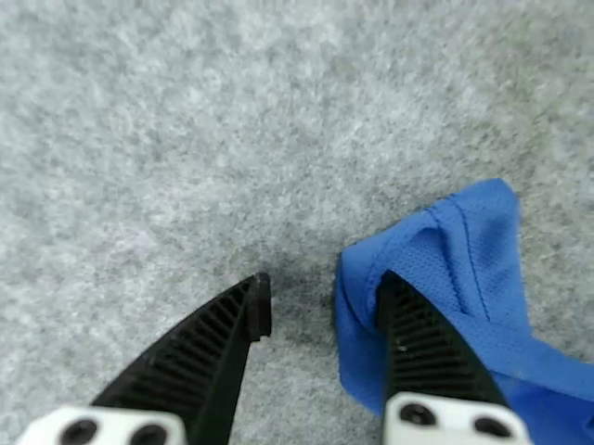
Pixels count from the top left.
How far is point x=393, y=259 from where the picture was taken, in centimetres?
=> Roughly 12.1 cm.
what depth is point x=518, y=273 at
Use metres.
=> I'd say 0.122 m.
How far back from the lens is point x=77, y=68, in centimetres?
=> Its depth is about 10.3 cm.
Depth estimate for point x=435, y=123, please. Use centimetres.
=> 11.3 cm, roughly.
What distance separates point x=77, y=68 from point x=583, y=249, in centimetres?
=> My estimate is 15.1 cm.
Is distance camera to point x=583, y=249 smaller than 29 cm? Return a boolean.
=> true
